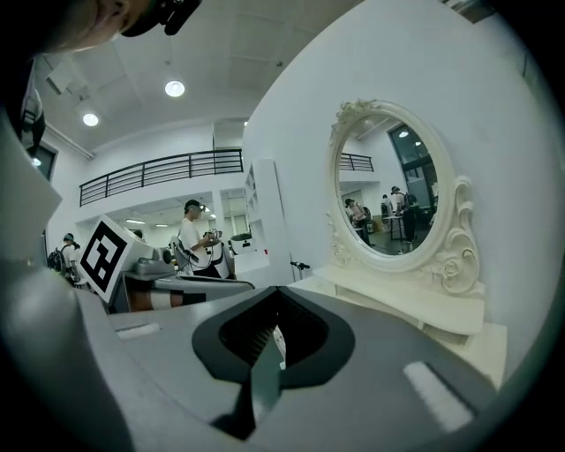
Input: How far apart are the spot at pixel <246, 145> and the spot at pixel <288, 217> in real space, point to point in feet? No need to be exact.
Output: Around 8 ft
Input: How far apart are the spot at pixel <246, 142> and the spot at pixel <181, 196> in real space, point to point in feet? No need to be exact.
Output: Around 7 ft
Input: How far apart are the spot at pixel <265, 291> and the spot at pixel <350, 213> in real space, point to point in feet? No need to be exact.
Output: Around 2 ft
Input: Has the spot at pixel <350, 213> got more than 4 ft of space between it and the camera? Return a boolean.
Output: False
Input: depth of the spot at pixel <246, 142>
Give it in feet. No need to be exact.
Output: Around 9 ft
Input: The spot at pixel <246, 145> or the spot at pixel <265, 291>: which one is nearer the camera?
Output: The spot at pixel <265, 291>
